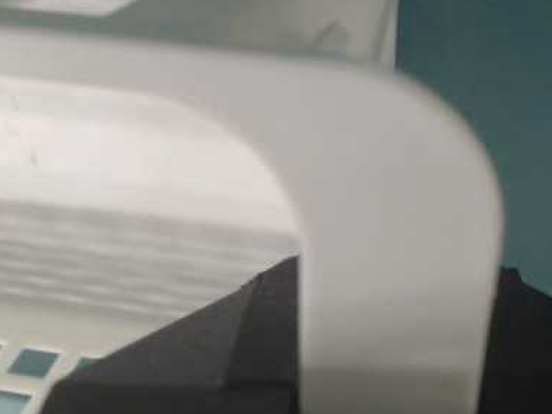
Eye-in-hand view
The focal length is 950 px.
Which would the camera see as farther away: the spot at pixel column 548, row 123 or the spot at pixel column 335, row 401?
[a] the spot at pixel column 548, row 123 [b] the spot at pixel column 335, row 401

[a] the spot at pixel column 548, row 123

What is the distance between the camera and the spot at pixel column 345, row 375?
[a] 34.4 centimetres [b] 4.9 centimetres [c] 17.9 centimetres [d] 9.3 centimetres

[d] 9.3 centimetres

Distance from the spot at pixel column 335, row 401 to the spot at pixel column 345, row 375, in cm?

0.3 centimetres.

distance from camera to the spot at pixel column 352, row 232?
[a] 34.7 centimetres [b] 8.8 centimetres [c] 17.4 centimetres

[b] 8.8 centimetres

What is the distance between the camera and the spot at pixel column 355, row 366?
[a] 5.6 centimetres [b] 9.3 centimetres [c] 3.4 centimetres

[b] 9.3 centimetres

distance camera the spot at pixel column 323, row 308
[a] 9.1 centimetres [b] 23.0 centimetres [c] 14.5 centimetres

[a] 9.1 centimetres

